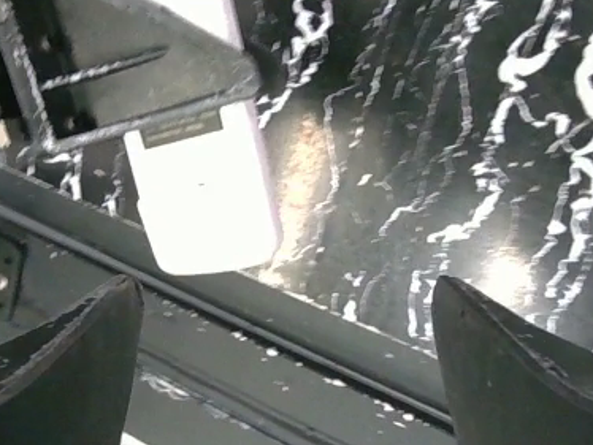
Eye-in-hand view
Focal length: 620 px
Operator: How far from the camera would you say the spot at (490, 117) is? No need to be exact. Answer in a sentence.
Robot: The spot at (490, 117) lies at roughly 353 mm from the camera.
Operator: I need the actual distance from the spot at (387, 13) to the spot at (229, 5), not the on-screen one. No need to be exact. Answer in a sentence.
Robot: The 3D distance between the spot at (387, 13) and the spot at (229, 5) comes to 170 mm.
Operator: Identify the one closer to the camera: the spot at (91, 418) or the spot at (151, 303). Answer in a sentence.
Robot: In this photo, of the spot at (91, 418) and the spot at (151, 303), the one closer to the camera is the spot at (91, 418).
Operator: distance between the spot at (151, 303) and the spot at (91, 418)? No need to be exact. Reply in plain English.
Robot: Straight-line distance, the spot at (151, 303) to the spot at (91, 418): 355 mm.
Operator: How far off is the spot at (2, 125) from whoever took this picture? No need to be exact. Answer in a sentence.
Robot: Along the camera's viewing axis, the spot at (2, 125) is 217 mm out.
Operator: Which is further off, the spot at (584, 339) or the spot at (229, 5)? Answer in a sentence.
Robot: In this photo, of the spot at (584, 339) and the spot at (229, 5), the more distant one is the spot at (584, 339).
